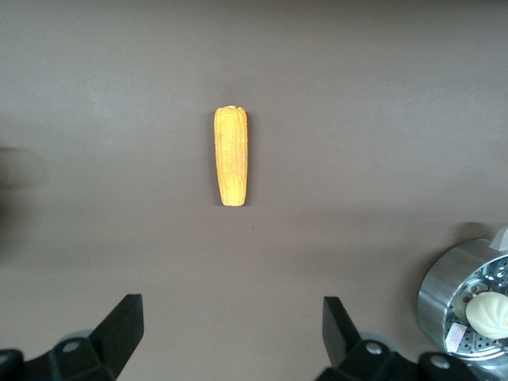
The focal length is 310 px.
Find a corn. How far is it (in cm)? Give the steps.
Location: (230, 123)
Edges: (230, 105), (230, 205)
Apparent size = 205 - 105 = 100 px
Physical size ≈ 15.3 cm
Distance from the camera = focal length * physical size / apparent size = 310 * 15.3 / 100 = 47.4 cm
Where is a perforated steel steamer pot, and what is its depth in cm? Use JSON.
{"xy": [473, 267], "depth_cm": 48.4}
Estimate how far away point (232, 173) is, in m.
0.473
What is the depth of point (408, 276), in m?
0.552
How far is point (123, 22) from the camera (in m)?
0.477
